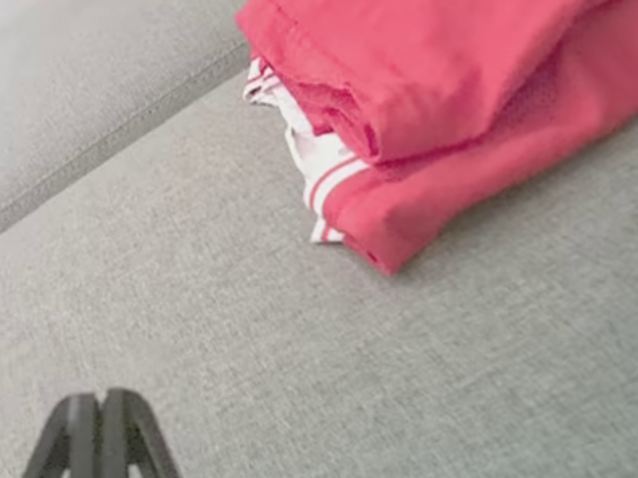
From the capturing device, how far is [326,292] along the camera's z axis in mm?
243

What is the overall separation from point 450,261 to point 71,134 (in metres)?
0.448

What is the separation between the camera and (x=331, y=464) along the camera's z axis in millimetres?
195

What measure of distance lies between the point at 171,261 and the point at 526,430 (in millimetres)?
149

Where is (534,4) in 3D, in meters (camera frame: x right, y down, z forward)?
(0.056, -0.063, 0.252)

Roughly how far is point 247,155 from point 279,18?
0.173ft

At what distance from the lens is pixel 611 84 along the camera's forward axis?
0.812 ft

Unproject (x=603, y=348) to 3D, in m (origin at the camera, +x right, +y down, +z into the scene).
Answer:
(0.061, 0.025, 0.196)

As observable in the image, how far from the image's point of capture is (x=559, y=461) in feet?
0.584

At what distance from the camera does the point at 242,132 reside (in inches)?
14.24

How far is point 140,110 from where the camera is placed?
0.607m

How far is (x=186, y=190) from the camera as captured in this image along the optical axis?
33.9 centimetres

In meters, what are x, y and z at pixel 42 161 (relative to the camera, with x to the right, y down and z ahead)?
(-0.212, -0.064, 0.605)

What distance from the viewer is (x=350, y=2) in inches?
11.80

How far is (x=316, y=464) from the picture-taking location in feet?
0.643

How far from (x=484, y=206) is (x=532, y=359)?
0.194 ft

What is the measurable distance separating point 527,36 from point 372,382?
4.17 inches
